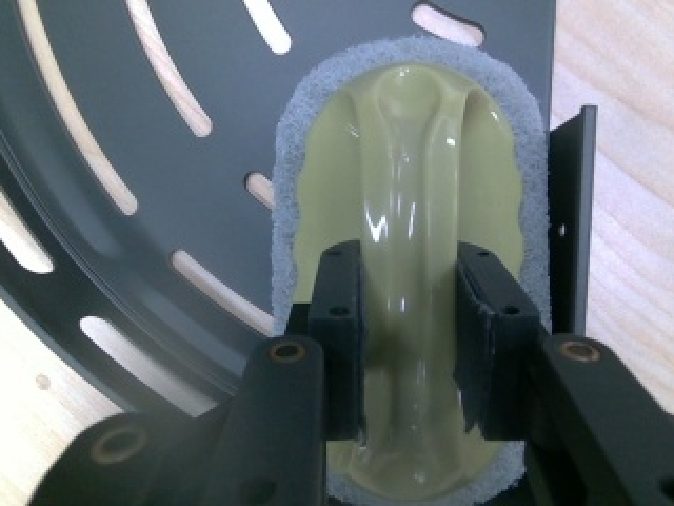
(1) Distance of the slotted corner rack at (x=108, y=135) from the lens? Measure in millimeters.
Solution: 173 mm
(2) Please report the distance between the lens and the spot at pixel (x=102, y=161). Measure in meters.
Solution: 0.174 m
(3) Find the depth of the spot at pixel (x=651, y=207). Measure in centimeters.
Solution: 14.7 cm
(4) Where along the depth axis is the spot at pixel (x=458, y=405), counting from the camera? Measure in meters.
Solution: 0.092 m
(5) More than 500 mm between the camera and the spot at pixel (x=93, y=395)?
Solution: no
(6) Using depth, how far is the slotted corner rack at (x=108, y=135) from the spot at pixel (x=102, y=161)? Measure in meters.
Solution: 0.010 m
